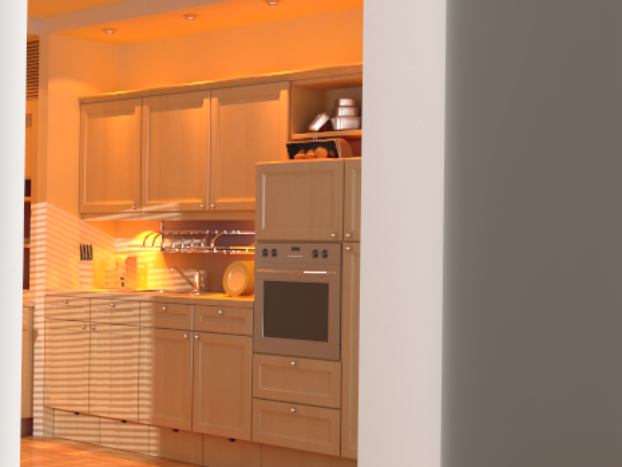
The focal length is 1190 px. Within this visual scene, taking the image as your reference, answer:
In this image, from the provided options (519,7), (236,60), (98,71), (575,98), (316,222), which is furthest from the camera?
(98,71)

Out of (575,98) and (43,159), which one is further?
(43,159)

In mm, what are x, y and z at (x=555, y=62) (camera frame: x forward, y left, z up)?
(3360, -673, 474)

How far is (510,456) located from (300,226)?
311cm

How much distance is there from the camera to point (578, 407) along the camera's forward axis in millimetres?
3468

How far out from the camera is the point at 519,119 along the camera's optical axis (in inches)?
126

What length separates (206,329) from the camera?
21.6 ft

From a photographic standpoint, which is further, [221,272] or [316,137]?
[221,272]

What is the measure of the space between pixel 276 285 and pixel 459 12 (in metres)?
3.42

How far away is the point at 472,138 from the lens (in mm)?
3032

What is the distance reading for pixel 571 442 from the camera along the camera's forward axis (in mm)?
3438

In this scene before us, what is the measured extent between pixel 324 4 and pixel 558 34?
3.40 m

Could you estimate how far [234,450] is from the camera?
6542 millimetres

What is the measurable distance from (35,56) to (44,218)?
1.09m

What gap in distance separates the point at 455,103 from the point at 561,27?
0.59 metres

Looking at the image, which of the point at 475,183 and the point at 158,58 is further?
the point at 158,58

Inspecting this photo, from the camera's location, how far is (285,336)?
20.4 feet

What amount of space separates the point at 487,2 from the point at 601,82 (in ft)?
2.12

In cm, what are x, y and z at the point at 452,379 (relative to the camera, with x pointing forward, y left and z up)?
(296, -35, -36)

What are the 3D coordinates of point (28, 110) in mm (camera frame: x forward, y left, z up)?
(7637, 1846, 807)

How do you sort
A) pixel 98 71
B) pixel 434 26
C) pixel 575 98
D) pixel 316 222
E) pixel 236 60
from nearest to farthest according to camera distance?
pixel 434 26
pixel 575 98
pixel 316 222
pixel 236 60
pixel 98 71

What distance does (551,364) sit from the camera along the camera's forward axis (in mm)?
3348

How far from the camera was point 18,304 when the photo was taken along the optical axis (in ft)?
6.74
